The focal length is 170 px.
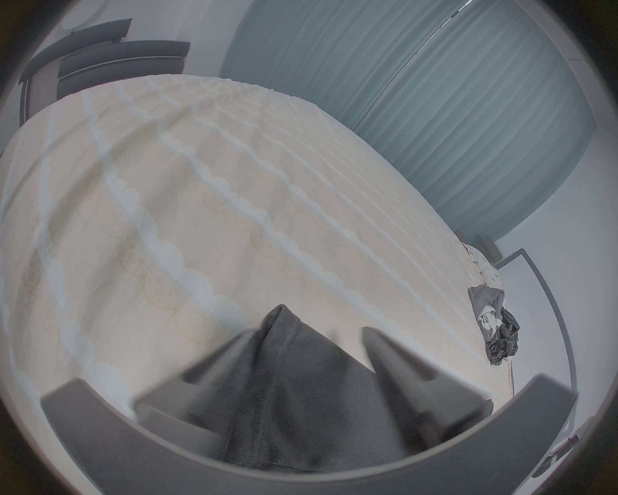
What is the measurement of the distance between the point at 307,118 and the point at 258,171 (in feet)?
1.57

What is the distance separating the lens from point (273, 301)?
114 mm

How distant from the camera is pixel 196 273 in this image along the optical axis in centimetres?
9.6

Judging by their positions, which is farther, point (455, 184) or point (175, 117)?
point (455, 184)

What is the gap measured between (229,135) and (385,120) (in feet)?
4.54

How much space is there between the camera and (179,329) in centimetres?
7.3

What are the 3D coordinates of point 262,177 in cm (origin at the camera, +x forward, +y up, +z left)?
(18.3, 8.3, 5.3)

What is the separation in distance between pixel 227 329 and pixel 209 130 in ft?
0.82

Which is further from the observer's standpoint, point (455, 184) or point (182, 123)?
point (455, 184)

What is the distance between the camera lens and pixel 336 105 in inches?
43.13

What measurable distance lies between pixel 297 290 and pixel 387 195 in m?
0.40

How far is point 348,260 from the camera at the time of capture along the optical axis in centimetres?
18.0

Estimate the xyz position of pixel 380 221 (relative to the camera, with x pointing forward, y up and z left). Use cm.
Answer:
(28.4, 4.7, -13.1)

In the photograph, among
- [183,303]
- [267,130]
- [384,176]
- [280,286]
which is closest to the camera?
[183,303]

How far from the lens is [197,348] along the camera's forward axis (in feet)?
0.24

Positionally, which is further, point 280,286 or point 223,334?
point 280,286

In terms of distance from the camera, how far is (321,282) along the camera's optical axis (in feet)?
0.48

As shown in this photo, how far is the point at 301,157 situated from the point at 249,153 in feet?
0.33

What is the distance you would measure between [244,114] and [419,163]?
4.598 ft

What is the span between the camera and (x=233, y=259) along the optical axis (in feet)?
0.38

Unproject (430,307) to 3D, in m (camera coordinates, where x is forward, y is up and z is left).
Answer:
(0.227, -0.099, -0.201)

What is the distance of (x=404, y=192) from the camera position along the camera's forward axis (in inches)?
23.44

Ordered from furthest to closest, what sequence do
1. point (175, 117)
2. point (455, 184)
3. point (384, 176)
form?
point (455, 184) → point (384, 176) → point (175, 117)
